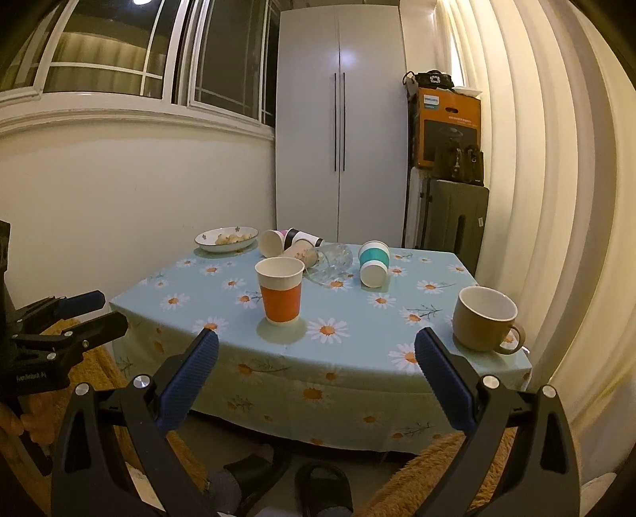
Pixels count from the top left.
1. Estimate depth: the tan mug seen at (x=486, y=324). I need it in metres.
About 0.253 metres
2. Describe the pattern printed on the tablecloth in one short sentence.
The tablecloth is printed with daisies.
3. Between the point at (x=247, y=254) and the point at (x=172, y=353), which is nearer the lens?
The point at (x=172, y=353)
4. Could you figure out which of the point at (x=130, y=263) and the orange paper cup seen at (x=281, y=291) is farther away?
The point at (x=130, y=263)
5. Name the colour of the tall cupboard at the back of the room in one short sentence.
The tall cupboard is white.
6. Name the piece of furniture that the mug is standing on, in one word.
Table
